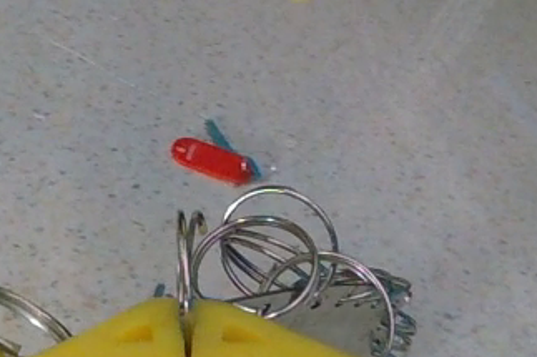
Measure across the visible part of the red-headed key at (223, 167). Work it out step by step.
Actual span ≈ 4.4 cm
Opposite edges: (188, 137), (245, 185)
Span in pixels = √((245 - 188)² + (185 - 137)²) = 75 px
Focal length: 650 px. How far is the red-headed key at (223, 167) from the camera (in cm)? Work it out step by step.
Distance from the camera = focal length × actual span / span in pixels = 650 × 4.4 / 75 = 38.1 cm
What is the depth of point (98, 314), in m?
0.29
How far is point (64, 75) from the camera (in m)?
0.40
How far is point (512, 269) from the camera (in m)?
0.38
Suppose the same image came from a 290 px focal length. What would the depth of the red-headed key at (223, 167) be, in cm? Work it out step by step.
Distance from the camera = focal length × actual span / span in pixels = 290 × 4.4 / 75 = 17.0 cm
